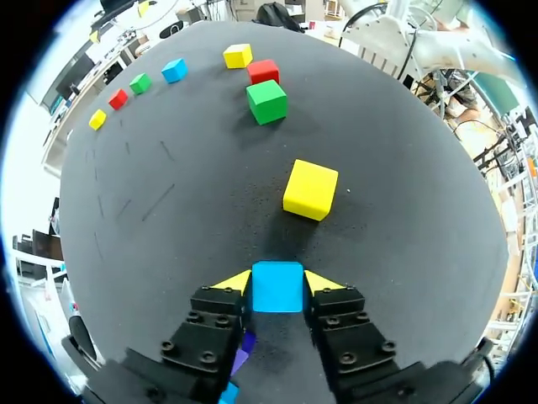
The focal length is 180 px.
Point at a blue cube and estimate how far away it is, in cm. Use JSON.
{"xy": [277, 286], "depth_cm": 9.9}
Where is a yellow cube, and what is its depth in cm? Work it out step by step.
Position in the image: (310, 189)
Opposite edges: (287, 183), (333, 198)
Size in pixels = √((333 - 287)² + (198 - 183)²) = 48 px
Actual size ≈ 3.0 cm
Depth = focal length · actual size / size in pixels = 180 · 3.0 / 48 = 11.2 cm
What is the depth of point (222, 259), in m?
0.130
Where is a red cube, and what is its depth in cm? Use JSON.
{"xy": [262, 71], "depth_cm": 14.7}
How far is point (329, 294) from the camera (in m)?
0.071
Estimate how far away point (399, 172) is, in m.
0.141
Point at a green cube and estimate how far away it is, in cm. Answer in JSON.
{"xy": [266, 101], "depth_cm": 13.4}
